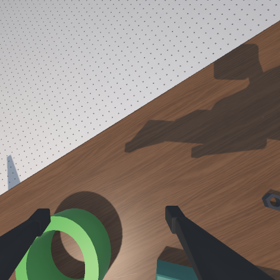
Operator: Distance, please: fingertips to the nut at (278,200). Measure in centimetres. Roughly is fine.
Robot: It's 20 cm.
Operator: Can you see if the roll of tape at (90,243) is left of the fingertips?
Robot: Yes
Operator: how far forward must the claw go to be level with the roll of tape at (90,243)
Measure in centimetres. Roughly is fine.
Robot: 5 cm.
